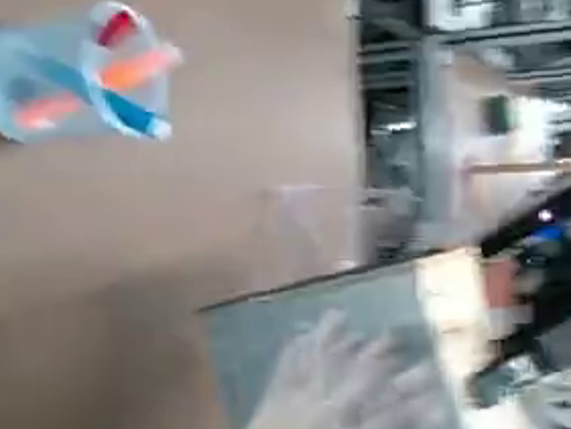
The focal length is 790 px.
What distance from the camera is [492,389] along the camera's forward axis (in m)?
0.521

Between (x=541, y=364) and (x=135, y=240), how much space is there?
0.379m

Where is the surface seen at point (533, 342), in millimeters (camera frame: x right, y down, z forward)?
(171, 89, 538)

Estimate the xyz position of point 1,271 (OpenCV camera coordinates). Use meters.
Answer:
(-0.207, 0.042, 0.569)

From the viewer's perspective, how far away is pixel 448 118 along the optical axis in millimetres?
1978

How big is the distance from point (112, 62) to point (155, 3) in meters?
0.217

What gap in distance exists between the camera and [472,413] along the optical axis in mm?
515

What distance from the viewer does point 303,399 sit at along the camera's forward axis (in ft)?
1.557

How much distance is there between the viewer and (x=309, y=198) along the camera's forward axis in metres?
1.131

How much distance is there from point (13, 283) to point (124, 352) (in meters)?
0.154

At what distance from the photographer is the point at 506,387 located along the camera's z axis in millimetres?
525

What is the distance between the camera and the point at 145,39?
0.592 meters

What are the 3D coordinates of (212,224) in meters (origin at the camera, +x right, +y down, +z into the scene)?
(-0.080, 0.013, 0.863)

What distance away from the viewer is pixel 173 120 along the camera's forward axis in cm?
80.2

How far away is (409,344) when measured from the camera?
0.511 meters

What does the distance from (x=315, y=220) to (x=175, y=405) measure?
43.7 centimetres

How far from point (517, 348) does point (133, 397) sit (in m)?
0.356

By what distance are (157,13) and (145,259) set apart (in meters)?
0.237
